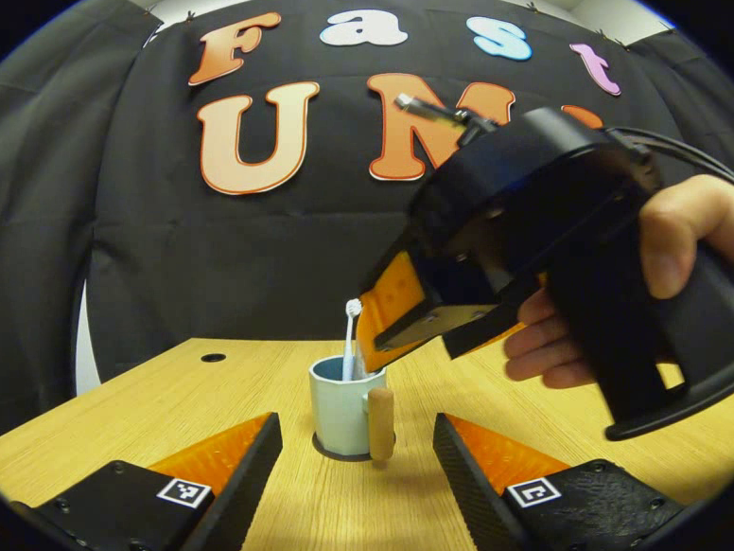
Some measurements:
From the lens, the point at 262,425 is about 0.114 metres away.
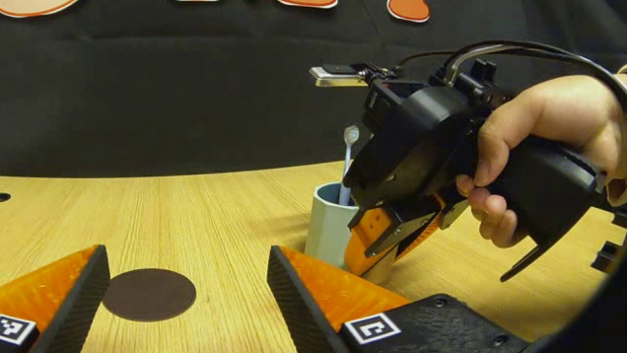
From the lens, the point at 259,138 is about 0.326 metres away.
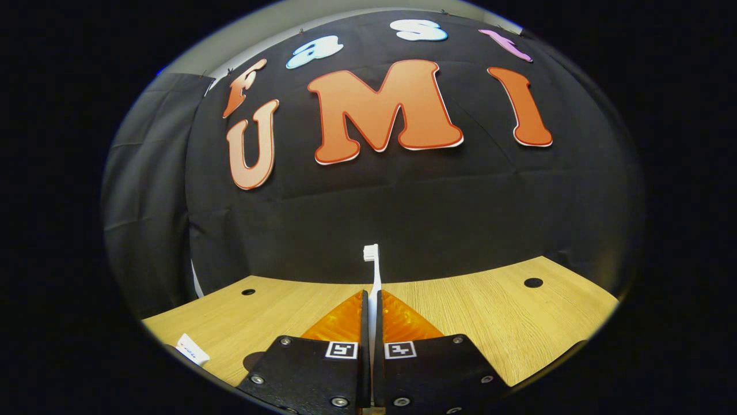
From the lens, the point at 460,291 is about 0.356 metres away.
